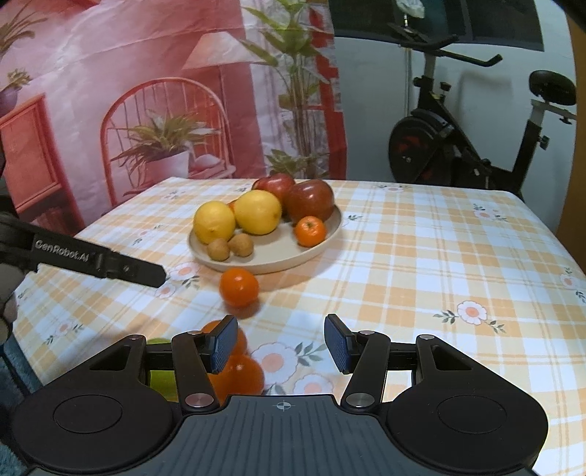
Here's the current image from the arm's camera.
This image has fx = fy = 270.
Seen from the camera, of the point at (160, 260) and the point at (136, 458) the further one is the point at (160, 260).
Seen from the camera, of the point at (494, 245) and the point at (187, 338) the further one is the point at (494, 245).
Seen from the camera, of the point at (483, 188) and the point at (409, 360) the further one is the point at (483, 188).
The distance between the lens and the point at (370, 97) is 133 cm.
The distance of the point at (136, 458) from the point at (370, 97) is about 170 cm.
